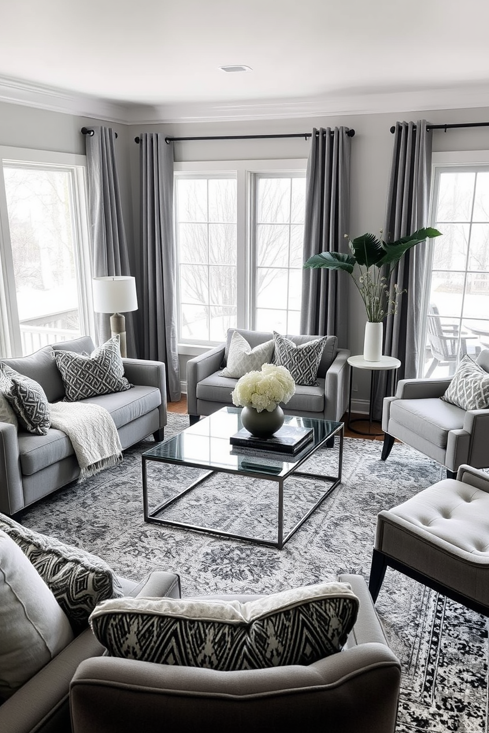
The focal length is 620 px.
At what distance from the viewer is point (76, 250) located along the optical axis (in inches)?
217

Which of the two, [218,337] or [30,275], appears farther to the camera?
[218,337]

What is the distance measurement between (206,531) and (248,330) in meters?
2.64

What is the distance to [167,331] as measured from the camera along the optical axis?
5987 millimetres

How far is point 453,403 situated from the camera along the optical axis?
13.8 ft

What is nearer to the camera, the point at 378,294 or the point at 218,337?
the point at 378,294

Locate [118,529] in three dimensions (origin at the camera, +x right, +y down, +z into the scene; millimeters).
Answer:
(-716, 924, 3504)

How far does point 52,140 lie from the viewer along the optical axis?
4.96 m

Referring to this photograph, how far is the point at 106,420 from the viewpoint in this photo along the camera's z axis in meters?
4.06

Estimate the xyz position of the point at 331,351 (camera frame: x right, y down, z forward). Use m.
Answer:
(0.71, -0.12, 5.03)

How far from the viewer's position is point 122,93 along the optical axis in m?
4.90

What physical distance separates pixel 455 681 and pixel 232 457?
1578 millimetres

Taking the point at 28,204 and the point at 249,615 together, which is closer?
the point at 249,615

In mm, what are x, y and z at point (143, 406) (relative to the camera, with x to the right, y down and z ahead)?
(-732, 294, 4484)

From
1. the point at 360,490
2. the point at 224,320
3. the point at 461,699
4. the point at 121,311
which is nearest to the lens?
the point at 461,699

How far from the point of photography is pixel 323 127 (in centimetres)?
521

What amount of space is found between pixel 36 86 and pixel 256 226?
7.05 feet

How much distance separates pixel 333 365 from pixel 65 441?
2.10 m

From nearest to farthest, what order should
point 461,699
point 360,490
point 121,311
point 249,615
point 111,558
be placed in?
point 249,615, point 461,699, point 111,558, point 360,490, point 121,311

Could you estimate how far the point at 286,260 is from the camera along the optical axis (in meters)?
5.68

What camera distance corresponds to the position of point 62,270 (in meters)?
5.40

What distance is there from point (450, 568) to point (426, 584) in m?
0.15

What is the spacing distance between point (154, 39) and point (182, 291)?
10.1 ft
